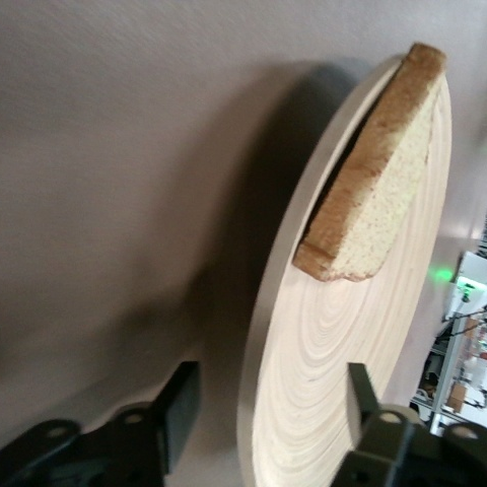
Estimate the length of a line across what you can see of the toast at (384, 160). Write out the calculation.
Actual span ~ 11.8 cm
Edges: (328, 280), (437, 50)
Apparent span = sqrt((437 - 328)**2 + (280 - 50)**2) = 255 px
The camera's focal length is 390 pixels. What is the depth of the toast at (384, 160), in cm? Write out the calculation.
Distance from the camera = focal length * actual span / apparent span = 390 * 11.8 / 255 = 18.0 cm
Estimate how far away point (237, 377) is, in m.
0.228
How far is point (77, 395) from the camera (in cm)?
13.7
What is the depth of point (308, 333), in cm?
25.9
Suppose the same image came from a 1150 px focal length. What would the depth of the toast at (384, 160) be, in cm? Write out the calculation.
Distance from the camera = focal length * actual span / apparent span = 1150 * 11.8 / 255 = 53.2 cm
